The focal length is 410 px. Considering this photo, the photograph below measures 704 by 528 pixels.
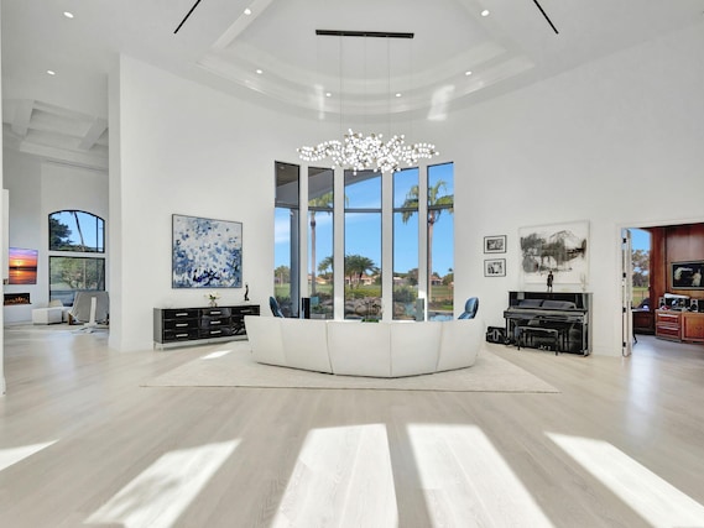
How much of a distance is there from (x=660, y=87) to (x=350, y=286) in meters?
7.00

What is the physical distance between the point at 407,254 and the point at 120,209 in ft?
19.9

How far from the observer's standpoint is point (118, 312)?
6987 millimetres

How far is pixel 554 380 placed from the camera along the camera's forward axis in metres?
5.01

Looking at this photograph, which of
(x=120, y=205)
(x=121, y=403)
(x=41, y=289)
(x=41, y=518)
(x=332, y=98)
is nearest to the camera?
(x=41, y=518)

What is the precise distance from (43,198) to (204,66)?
7.54m

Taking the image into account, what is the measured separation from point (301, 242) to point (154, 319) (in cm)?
376

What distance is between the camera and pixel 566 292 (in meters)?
7.13

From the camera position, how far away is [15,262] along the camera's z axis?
11.2m

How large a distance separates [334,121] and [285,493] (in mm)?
8848

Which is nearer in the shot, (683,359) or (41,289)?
(683,359)

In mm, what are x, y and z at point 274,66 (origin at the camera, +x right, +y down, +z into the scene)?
(-1538, -3919, 8096)

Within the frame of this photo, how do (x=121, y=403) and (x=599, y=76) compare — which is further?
(x=599, y=76)

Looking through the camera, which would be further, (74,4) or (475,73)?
(475,73)

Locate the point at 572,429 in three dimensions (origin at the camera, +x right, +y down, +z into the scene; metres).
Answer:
(1.82, 1.37, 3.34)

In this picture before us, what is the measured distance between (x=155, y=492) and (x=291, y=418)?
1.39 m

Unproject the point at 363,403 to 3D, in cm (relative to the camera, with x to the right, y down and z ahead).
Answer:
(11, 140, 407)

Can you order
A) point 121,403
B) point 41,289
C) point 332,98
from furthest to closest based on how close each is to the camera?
point 41,289, point 332,98, point 121,403

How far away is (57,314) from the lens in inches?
442

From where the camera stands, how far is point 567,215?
735 centimetres

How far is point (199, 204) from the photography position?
796cm

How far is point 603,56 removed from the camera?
6.88m

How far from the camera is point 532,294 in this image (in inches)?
296
